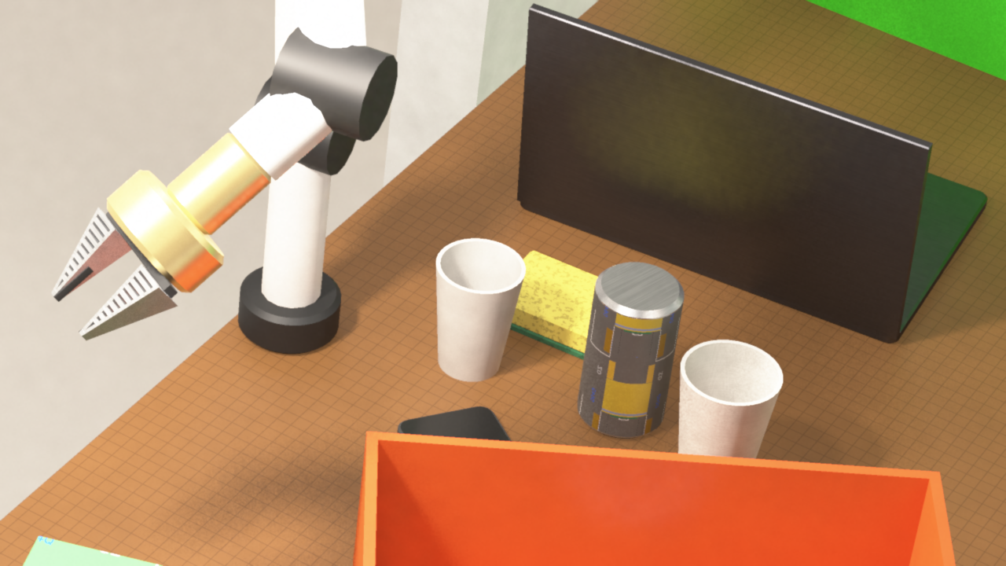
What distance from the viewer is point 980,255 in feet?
9.450

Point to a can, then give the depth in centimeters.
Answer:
(629, 350), 259.4 centimeters

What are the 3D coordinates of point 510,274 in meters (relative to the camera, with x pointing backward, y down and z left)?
(-2.671, -0.006, -0.006)

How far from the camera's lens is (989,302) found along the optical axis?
283.2 cm

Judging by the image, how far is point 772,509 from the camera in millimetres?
2478

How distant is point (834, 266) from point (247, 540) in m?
0.530

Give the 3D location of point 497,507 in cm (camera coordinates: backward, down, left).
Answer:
(-247.3, 15.6, 0.4)

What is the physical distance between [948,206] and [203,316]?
1.360 m

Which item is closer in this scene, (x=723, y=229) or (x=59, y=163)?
(x=723, y=229)

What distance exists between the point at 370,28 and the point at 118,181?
47.6 cm

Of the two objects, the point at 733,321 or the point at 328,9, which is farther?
the point at 733,321

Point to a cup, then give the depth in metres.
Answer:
(475,306), 2.629 metres

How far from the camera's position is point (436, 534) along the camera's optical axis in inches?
97.95

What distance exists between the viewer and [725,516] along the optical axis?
97.68 inches

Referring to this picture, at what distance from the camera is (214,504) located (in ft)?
8.349

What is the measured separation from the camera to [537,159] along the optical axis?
281.9 centimetres

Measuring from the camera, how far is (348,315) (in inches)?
107.60

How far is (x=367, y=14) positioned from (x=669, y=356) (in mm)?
2043

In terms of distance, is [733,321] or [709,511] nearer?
[709,511]
